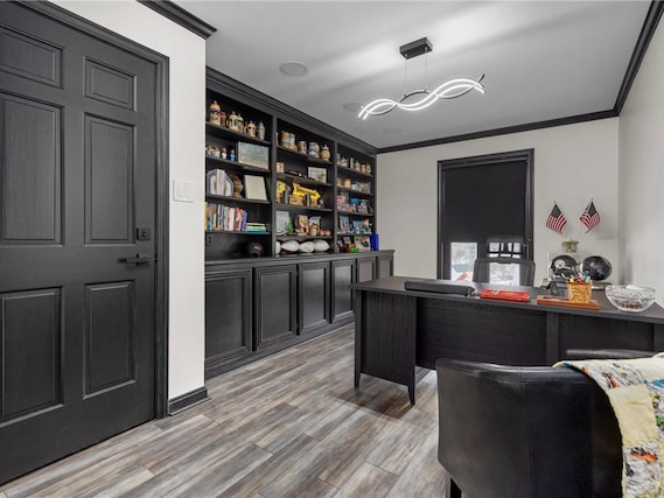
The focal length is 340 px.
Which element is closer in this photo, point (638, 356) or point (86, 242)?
point (638, 356)

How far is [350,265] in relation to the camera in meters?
4.52

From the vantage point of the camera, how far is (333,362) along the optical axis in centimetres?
324

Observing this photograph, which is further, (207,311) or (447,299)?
(207,311)

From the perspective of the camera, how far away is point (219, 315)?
290cm

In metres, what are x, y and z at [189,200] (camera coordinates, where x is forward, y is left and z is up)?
(2.35, 0.99, 0.34)

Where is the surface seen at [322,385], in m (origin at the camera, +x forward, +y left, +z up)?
(2.74, 0.08, -1.10)

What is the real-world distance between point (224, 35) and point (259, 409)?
2.66 meters

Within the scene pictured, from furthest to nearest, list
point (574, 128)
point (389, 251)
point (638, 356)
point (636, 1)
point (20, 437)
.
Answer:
point (389, 251) > point (574, 128) > point (636, 1) > point (20, 437) > point (638, 356)

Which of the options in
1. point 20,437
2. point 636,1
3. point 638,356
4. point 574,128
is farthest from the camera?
point 574,128

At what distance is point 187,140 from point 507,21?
2.29 m

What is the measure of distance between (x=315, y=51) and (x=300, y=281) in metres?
2.20

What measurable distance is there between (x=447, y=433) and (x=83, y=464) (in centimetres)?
185

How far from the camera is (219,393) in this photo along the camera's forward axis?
8.47 ft

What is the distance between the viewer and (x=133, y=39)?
2.05m

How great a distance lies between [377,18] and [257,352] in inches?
114

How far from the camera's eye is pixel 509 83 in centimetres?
312

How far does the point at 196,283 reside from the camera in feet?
7.96

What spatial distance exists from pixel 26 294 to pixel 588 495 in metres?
2.40

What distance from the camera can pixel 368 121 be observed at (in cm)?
425

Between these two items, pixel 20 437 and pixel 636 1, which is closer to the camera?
pixel 20 437

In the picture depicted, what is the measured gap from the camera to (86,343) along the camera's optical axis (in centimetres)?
190

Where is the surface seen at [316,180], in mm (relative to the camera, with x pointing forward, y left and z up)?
(4286, 192, 870)
